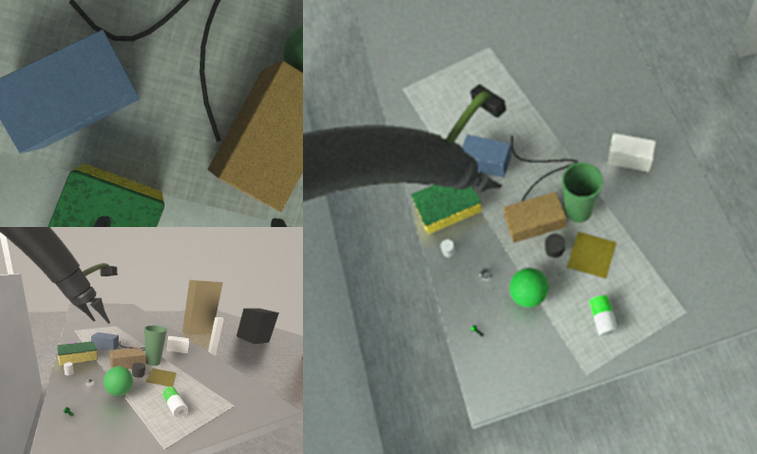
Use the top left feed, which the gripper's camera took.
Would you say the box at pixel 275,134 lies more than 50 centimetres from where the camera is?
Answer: No
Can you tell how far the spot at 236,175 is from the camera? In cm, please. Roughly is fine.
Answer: 21 centimetres
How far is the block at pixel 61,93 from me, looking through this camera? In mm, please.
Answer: 205 millimetres
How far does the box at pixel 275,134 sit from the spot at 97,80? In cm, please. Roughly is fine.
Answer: 13 centimetres
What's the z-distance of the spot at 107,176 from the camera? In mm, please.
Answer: 232 millimetres
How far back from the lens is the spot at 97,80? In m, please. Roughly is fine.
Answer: 0.21 metres
